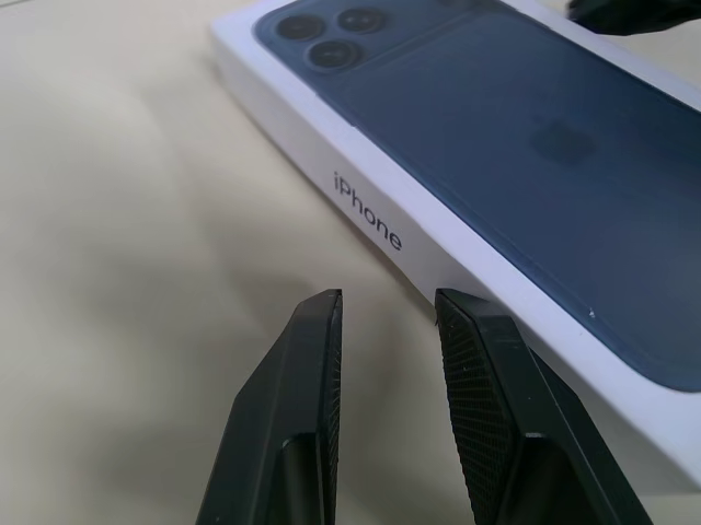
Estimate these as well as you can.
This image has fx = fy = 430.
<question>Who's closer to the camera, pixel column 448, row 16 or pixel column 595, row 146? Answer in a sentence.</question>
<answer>Of pixel column 448, row 16 and pixel column 595, row 146, the shallower in depth is pixel column 595, row 146.</answer>
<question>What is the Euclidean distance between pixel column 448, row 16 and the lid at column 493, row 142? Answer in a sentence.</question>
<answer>distance from pixel column 448, row 16 to the lid at column 493, row 142 is roughly 5.6 centimetres</answer>
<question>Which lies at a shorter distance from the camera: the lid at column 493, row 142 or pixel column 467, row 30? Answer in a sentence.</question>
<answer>Between the lid at column 493, row 142 and pixel column 467, row 30, the one that comes first in depth is the lid at column 493, row 142.</answer>
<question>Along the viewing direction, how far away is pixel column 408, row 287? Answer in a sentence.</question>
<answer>In this image, the depth of pixel column 408, row 287 is roughly 12.2 centimetres.</answer>
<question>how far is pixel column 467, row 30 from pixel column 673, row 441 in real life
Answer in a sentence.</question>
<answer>A string stretched from pixel column 673, row 441 to pixel column 467, row 30 would measure 11.6 centimetres.</answer>
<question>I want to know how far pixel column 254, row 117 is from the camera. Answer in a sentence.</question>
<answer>From the lens, pixel column 254, row 117 is about 13.8 centimetres away.</answer>
